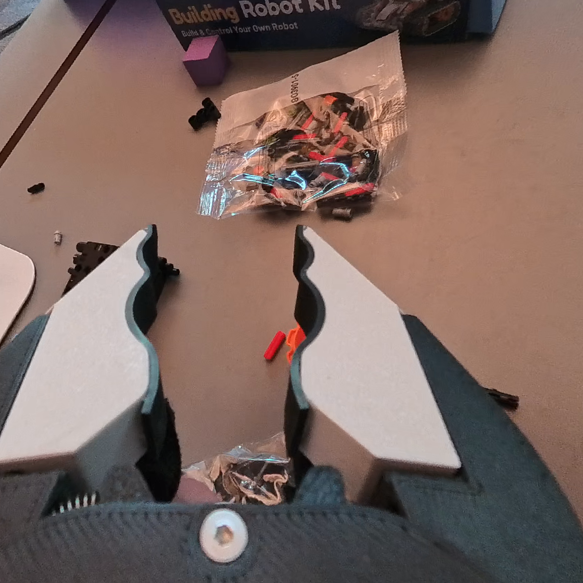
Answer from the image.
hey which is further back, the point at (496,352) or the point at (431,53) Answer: the point at (431,53)
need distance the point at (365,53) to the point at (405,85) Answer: about 3.5 cm
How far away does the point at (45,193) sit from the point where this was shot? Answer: about 30.4 cm
